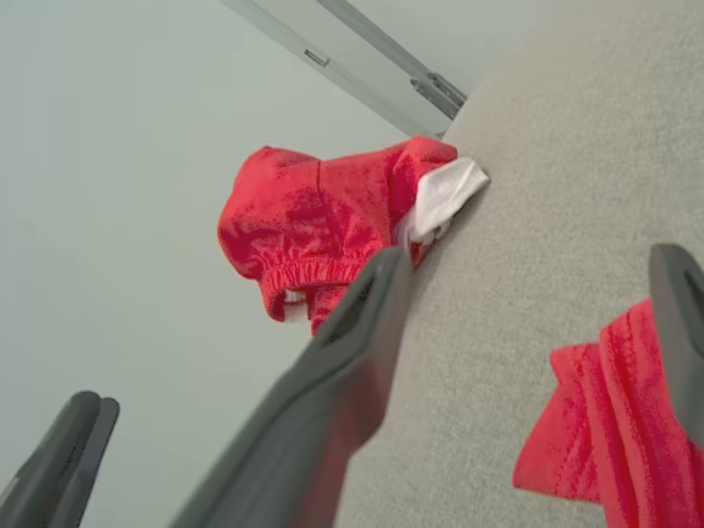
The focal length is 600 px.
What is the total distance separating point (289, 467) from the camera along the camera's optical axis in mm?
77

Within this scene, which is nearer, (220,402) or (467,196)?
(467,196)

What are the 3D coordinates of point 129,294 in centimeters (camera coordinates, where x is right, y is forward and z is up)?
(-30.0, 95.0, -4.0)

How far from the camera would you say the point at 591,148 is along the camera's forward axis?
0.30 metres

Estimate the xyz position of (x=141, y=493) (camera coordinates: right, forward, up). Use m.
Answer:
(-0.292, 0.995, -0.329)

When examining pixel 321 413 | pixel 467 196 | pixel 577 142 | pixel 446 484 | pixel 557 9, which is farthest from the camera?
pixel 557 9

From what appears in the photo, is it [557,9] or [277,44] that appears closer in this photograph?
[557,9]

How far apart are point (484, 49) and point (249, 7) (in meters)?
0.40

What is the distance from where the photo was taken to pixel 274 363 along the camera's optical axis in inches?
40.29

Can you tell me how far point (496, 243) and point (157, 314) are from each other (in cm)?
71.6

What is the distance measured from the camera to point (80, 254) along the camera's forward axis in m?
0.92

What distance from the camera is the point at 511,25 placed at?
95.0 cm

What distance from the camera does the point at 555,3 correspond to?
2.763ft

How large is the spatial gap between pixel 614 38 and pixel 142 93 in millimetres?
715

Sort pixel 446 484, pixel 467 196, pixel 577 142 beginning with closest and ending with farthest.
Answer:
pixel 446 484, pixel 577 142, pixel 467 196

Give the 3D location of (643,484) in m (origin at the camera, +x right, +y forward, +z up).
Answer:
(0.066, 0.131, -0.051)

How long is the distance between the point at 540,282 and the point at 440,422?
3.47 inches

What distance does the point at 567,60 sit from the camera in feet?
1.30

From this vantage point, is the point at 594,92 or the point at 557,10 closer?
the point at 594,92

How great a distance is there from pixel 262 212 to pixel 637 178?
239 mm

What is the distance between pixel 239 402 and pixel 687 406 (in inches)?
38.68

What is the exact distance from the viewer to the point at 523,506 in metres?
0.23

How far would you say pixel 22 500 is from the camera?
22.6 centimetres
